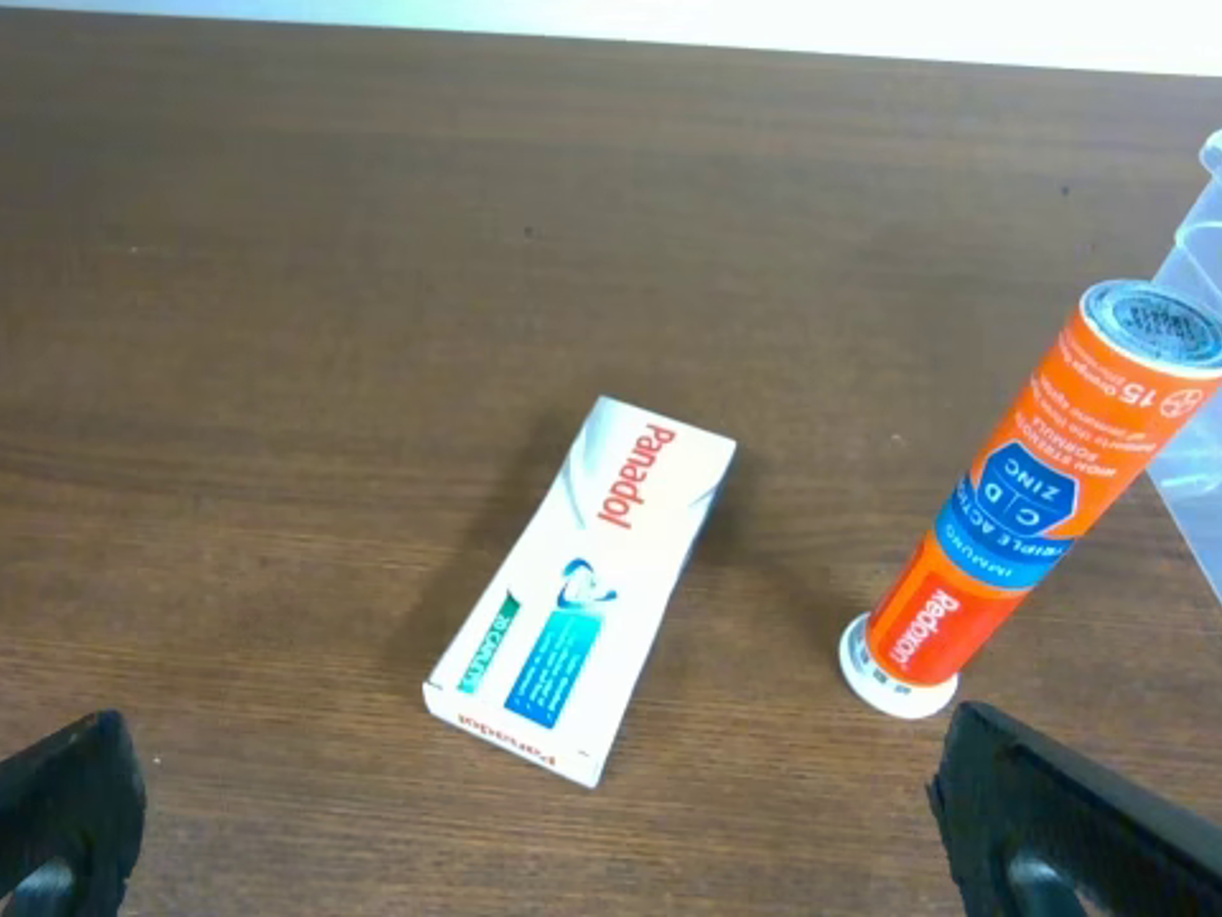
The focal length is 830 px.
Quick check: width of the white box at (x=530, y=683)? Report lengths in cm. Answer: ~4.6cm.
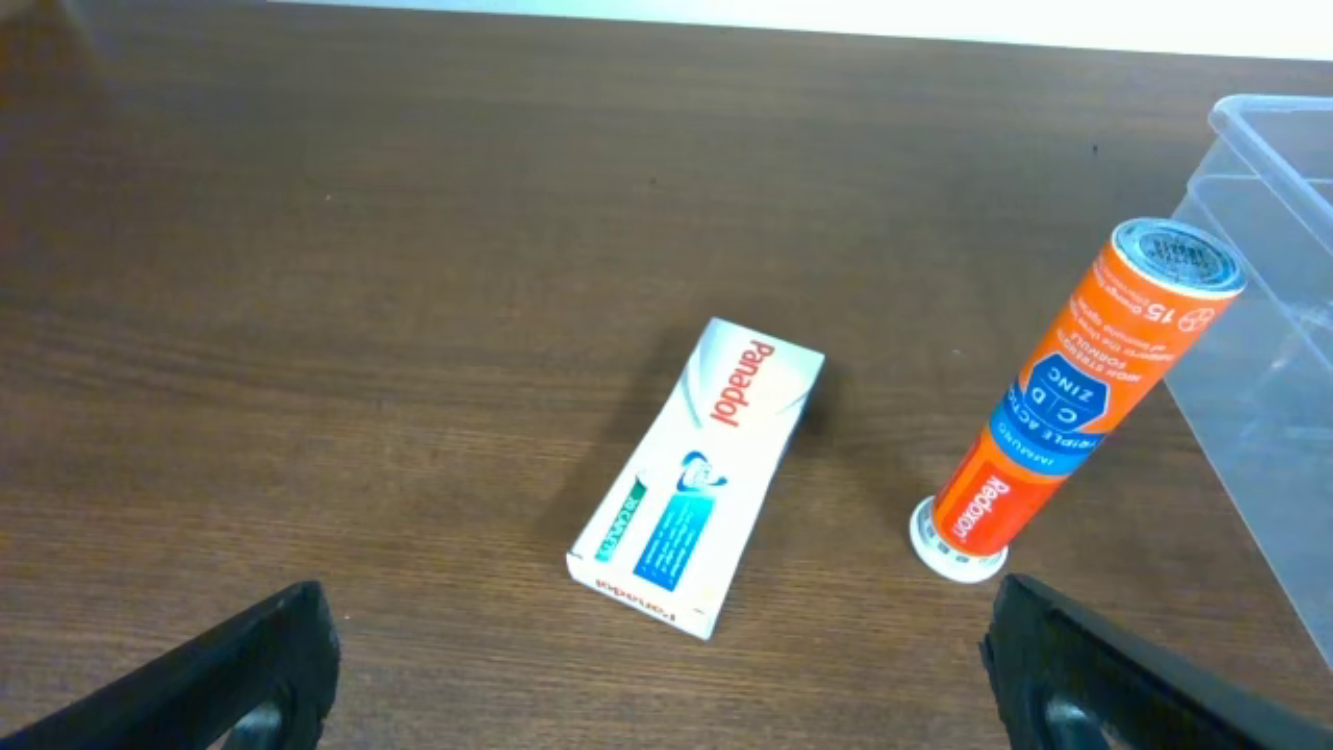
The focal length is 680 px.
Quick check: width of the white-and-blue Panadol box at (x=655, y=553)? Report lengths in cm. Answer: ~4.6cm.
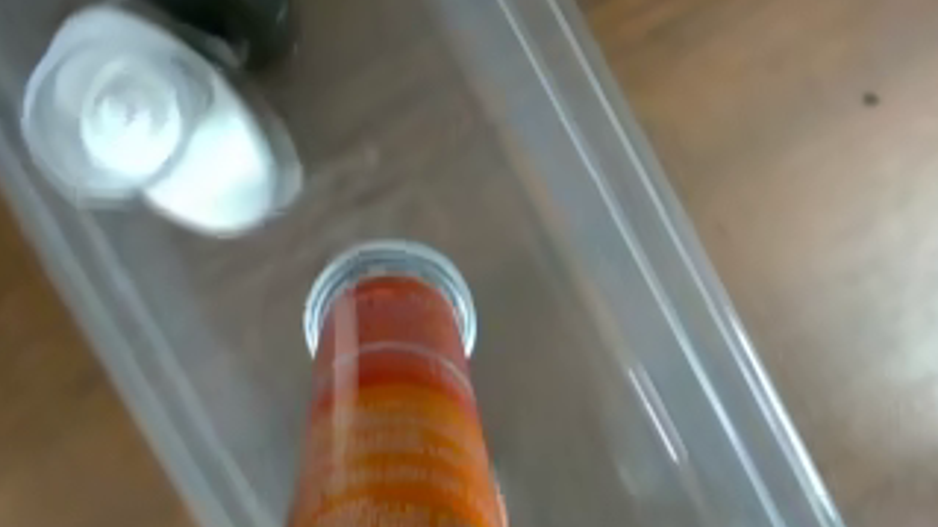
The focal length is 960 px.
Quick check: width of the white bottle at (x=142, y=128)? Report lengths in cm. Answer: ~3.6cm.
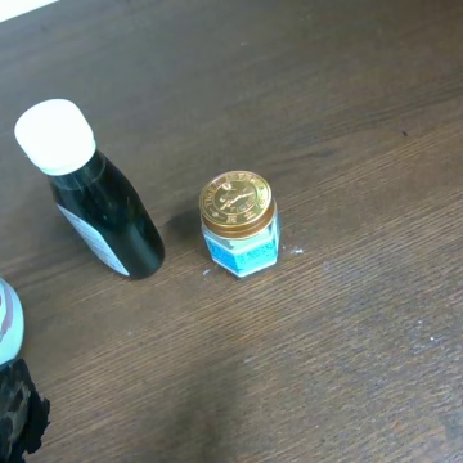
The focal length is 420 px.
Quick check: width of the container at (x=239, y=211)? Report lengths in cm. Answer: ~4.2cm.
